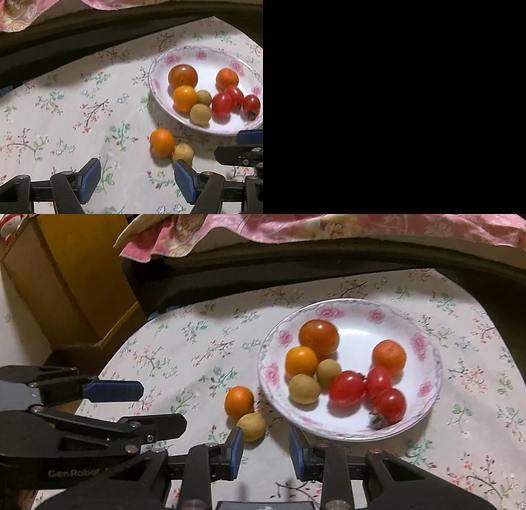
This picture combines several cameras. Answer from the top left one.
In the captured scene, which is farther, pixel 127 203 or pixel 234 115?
pixel 234 115

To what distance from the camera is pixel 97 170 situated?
12.9 cm

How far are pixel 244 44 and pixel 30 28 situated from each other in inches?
17.03

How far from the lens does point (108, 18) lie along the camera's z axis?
0.34 metres

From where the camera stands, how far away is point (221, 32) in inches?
16.28

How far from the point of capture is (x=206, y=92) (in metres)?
0.26

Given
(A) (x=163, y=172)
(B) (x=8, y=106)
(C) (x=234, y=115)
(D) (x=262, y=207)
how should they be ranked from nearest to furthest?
(D) (x=262, y=207) < (A) (x=163, y=172) < (C) (x=234, y=115) < (B) (x=8, y=106)

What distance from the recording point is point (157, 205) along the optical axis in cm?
19.2

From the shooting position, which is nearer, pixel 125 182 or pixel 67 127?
pixel 125 182

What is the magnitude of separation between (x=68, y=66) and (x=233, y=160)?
0.938ft

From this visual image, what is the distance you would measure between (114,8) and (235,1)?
0.32 meters

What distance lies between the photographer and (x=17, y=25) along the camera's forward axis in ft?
0.86

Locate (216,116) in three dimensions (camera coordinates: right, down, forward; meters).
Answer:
(0.110, 0.011, 0.250)

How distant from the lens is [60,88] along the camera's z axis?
0.31 m

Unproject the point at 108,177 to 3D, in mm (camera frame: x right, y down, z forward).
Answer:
(-25, 76, 213)

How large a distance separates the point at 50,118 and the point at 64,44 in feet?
0.44

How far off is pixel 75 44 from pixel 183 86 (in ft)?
0.64

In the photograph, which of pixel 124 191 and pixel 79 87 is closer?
pixel 124 191

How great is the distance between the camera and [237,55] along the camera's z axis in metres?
0.36

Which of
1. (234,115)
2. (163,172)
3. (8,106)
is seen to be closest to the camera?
(163,172)

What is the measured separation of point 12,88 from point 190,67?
0.965ft

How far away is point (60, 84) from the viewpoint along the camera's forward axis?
314 millimetres

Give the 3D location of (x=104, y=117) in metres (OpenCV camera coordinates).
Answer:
(-0.035, 0.013, 0.265)
